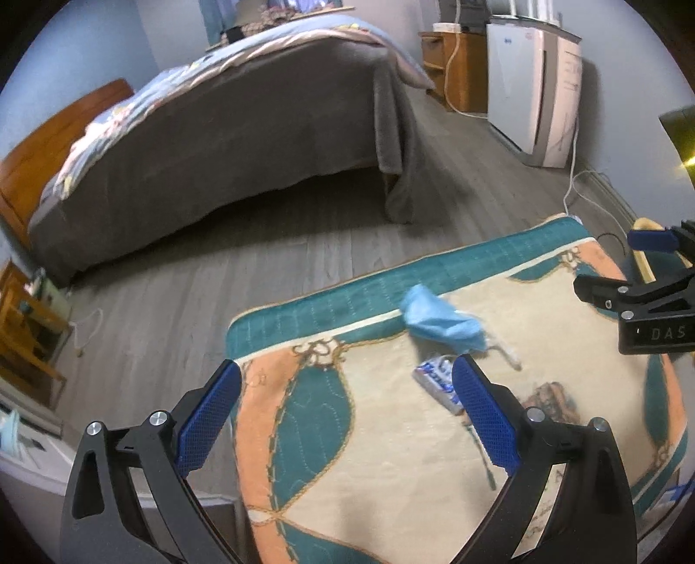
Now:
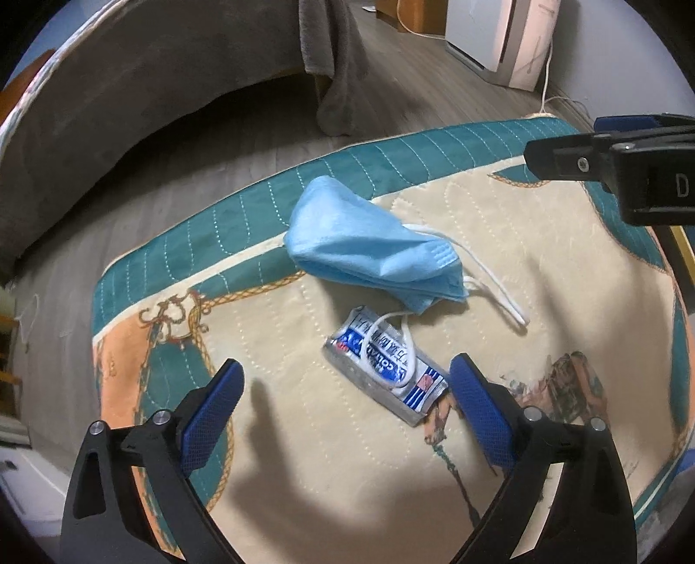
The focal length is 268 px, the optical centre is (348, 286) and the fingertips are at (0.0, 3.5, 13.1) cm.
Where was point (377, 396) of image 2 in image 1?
[438, 398]
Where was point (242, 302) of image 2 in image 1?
[367, 346]
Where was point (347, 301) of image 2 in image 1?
[425, 348]
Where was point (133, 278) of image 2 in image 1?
[284, 325]
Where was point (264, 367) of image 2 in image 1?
[377, 382]
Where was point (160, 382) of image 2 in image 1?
[303, 390]
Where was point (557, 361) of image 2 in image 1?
[540, 386]
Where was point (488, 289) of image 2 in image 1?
[499, 345]
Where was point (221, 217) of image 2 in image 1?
[352, 297]
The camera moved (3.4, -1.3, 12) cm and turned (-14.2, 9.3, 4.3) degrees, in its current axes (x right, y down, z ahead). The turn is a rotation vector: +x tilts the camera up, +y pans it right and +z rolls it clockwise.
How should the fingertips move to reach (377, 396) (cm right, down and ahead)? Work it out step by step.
Match in image 1: (438, 398)
Lens distortion: too large to triangulate
Depth by eye ≈ 11.1 cm
Right of the camera ≈ 1.3 cm
Down from the camera ≈ 4.9 cm
From the fingertips = (right, down, depth) - fingertips = (1.3, 4.9, 11.1) - (0.0, 3.5, 13.1) = (1.3, 1.4, -2.0) cm
Between the fingers? yes
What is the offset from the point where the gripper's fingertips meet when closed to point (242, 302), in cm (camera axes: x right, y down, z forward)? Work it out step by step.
Match in image 1: (367, 346)
Lens distortion: too large to triangulate
Depth by eye ≈ 12.9 cm
Right of the camera ≈ -5.4 cm
Down from the camera ≈ 0.8 cm
From the fingertips = (right, down, depth) - fingertips = (-5.4, 0.8, 12.9) - (0.0, 3.5, 13.1) = (-5.4, -2.7, -0.2) cm
Between the fingers? no
